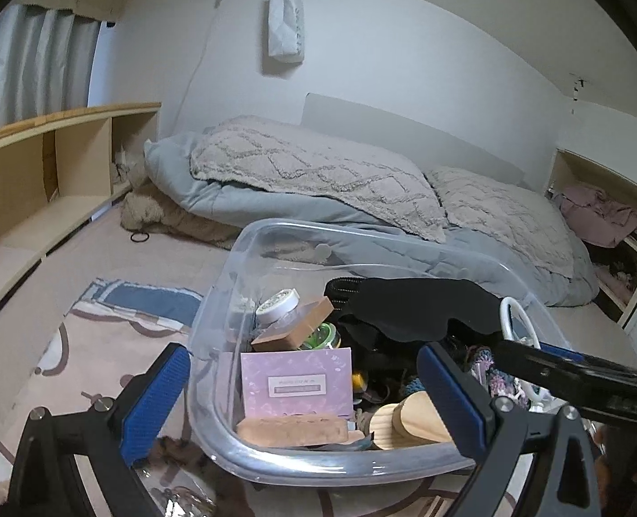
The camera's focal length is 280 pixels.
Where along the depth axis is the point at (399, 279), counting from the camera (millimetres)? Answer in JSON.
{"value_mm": 311}
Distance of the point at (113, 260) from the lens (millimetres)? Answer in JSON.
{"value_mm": 458}
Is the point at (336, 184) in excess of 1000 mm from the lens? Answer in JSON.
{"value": false}
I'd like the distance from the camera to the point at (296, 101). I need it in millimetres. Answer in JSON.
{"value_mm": 897}
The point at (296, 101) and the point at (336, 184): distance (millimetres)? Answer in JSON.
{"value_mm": 492}
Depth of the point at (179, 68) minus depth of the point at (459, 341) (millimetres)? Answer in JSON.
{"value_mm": 486}
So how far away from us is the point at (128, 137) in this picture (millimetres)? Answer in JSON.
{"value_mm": 833}
